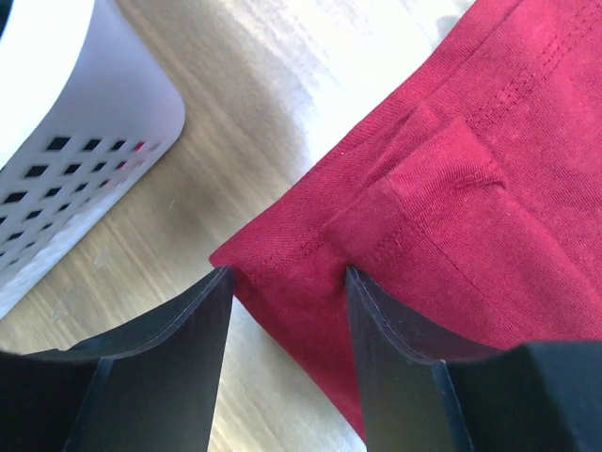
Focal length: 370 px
How far is the red cloth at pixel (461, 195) beyond where the jaws currently end, along the gripper axis (centimeters)?
Answer:
2.2 centimeters forward.
Tell me whether the red cloth is left or right of the end effector.
Answer:
Confirmed: right.
